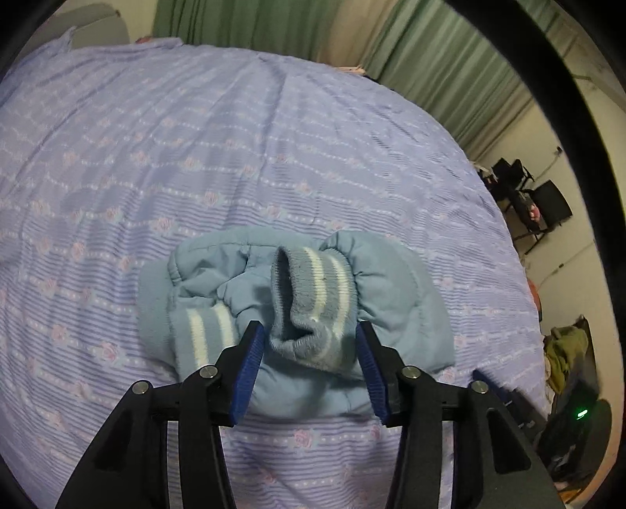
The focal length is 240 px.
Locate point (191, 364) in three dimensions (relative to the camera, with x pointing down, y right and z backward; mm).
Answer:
(62, -74, -131)

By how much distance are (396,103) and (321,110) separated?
23.68 inches

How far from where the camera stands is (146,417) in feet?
0.169

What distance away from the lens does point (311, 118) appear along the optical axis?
43.9cm

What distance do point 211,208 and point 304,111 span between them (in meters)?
0.340

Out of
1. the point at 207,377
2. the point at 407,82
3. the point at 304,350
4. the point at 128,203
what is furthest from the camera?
the point at 407,82

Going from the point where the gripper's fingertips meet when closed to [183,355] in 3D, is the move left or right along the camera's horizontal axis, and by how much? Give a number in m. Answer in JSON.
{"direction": "left", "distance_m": 0.080}

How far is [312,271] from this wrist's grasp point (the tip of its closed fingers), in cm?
3.2

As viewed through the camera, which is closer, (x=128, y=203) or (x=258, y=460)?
(x=258, y=460)

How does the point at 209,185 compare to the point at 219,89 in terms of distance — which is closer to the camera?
the point at 209,185

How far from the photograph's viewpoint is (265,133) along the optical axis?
364 mm

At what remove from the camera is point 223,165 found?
0.992ft

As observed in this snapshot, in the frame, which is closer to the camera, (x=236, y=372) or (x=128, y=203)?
(x=236, y=372)

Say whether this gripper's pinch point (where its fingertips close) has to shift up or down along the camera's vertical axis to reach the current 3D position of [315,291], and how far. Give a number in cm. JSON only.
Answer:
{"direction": "up", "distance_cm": 2.1}

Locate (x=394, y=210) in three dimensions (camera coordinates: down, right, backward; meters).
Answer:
(-0.092, 0.143, -0.379)

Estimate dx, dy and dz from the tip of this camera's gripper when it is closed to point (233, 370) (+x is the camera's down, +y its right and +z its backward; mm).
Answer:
(5, -28, 48)

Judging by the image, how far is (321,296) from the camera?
13.1 centimetres

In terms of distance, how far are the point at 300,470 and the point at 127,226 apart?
326mm

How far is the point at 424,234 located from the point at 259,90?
1.592 ft

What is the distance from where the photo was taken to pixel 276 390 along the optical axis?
0.136 m

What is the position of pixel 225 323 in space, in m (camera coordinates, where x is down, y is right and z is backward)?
(0.037, -0.054, -0.144)

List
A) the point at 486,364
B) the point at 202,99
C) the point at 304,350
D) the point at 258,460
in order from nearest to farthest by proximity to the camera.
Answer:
the point at 304,350 < the point at 258,460 < the point at 486,364 < the point at 202,99

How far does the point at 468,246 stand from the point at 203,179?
0.513m

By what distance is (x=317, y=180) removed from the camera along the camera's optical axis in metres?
0.348

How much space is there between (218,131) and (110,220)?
22.4 cm

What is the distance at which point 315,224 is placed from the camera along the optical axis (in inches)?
12.13

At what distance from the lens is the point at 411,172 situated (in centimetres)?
47.3
